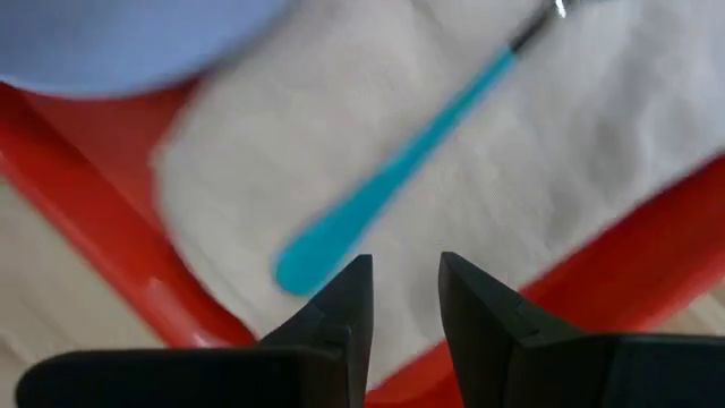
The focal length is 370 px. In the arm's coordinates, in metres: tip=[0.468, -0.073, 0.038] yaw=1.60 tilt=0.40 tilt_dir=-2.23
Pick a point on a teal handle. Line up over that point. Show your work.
Teal handle: pixel (313, 255)
Going straight down, the gripper lands at: (420, 250)
Offset right in the image: about -0.039 m
Offset up in the image: about -0.004 m
Image right, in the arm's axes = (cos(yaw), sin(yaw)) = (cos(1.60), sin(1.60)) = (-0.029, 1.000)
Image up, in the arm's axes = (-sin(yaw), cos(yaw)) = (-1.000, -0.029)
Move = offset right * image right + offset up * image up = -0.039 * (-0.029, 1.000) + (-0.004) * (-1.000, -0.029) = (0.005, -0.039) m
New position = tip + move = (0.468, -0.073) + (0.005, -0.039) = (0.473, -0.112) m
Distance to move = sqrt(0.005^2 + (-0.039)^2) = 0.039 m
Lined up before moving (within 0.02 m)? 0.039 >= 0.02, so no
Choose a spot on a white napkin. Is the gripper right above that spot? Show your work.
White napkin: pixel (597, 124)
Going straight down, the gripper lands at: (420, 250)
Offset right in the image: about 0.054 m
Offset up in the image: about 0.042 m
Image right, in the arm's axes = (cos(yaw), sin(yaw)) = (cos(1.60), sin(1.60)) = (-0.029, 1.000)
Image up, in the arm's axes = (-sin(yaw), cos(yaw)) = (-1.000, -0.029)
Move = offset right * image right + offset up * image up = 0.054 * (-0.029, 1.000) + 0.042 * (-1.000, -0.029) = (-0.044, 0.053) m
New position = tip + move = (0.468, -0.073) + (-0.044, 0.053) = (0.424, -0.020) m
Distance to move = sqrt((-0.044)^2 + 0.053^2) = 0.069 m
Lined up (within 0.02 m)? 0.069 >= 0.02, so no
